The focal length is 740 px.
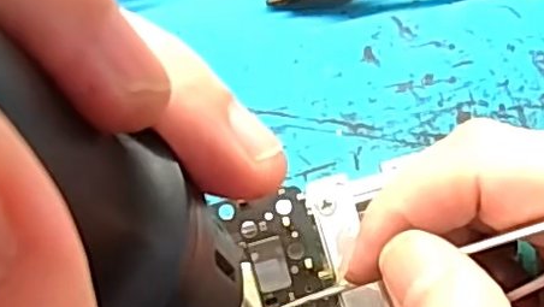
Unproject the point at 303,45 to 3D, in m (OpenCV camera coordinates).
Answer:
(0.011, -0.037, 0.257)

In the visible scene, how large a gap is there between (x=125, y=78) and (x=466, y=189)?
0.315ft

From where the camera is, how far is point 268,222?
0.218 m

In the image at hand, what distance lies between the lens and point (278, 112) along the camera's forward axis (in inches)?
9.91

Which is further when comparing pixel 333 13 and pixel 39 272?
pixel 333 13

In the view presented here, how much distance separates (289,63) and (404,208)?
0.103 meters

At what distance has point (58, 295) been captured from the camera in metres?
0.055

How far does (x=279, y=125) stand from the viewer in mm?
251

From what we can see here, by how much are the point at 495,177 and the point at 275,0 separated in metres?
0.124

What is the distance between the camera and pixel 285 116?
25.2 cm

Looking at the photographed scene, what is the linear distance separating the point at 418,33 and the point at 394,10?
12mm

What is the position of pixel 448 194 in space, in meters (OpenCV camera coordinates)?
(0.039, 0.009, 0.160)

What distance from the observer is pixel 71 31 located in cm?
7.9

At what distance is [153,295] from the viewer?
9.2cm

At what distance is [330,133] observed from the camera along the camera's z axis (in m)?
0.251

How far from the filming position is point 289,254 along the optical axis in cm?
21.7

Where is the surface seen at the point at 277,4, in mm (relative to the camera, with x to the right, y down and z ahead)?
(2, -51, 255)

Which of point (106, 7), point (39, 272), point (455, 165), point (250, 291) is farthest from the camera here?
point (250, 291)

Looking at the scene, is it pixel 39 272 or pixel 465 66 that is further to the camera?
pixel 465 66

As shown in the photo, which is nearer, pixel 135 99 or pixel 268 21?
pixel 135 99

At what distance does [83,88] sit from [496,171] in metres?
0.101

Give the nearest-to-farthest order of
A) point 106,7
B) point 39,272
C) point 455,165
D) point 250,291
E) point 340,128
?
1. point 39,272
2. point 106,7
3. point 455,165
4. point 250,291
5. point 340,128
